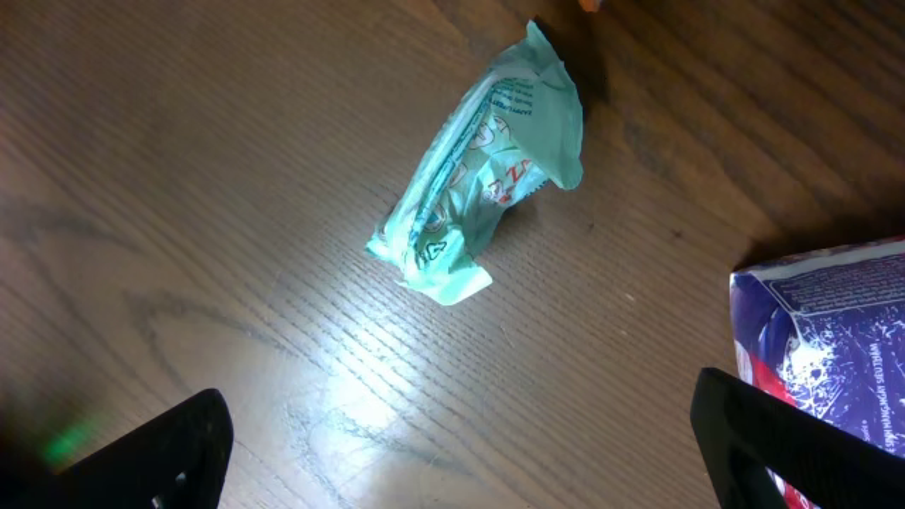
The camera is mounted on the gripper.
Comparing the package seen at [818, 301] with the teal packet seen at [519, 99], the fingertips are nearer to the teal packet.
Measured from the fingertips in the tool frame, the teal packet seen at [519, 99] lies 25 mm to the right, 53 mm up and 98 mm forward.
